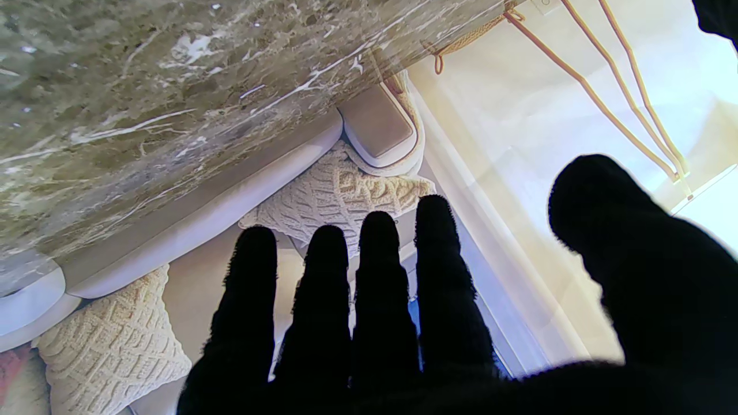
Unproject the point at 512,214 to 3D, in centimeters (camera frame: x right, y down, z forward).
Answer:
(22.1, 1.6, 48.8)

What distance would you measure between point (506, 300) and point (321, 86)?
1.307ft

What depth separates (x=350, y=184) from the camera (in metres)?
0.499

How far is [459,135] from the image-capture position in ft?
1.658

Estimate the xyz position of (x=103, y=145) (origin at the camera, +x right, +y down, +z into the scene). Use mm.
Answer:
(-208, -46, 242)

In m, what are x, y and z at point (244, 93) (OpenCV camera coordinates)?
(-0.115, -0.101, 0.288)

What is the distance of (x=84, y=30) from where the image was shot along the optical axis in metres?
0.140

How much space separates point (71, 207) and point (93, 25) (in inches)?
10.59

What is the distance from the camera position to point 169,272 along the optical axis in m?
0.496

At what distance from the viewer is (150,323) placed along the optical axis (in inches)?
18.69

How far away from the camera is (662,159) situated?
50.9 centimetres

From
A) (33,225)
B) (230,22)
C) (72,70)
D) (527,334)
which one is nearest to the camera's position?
(72,70)

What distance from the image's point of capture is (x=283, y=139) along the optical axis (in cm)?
49.7

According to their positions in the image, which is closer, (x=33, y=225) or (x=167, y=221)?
(x=33, y=225)

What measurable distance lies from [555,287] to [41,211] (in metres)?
0.629

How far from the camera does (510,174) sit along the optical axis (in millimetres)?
496

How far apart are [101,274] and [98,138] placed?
1.260 ft

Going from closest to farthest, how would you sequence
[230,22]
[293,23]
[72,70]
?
1. [72,70]
2. [230,22]
3. [293,23]

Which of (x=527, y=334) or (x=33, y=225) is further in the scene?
(x=527, y=334)

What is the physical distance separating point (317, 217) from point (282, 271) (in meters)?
0.100

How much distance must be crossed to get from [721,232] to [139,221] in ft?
3.071

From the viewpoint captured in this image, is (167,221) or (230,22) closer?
(230,22)

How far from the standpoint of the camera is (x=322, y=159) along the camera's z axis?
51.5 cm
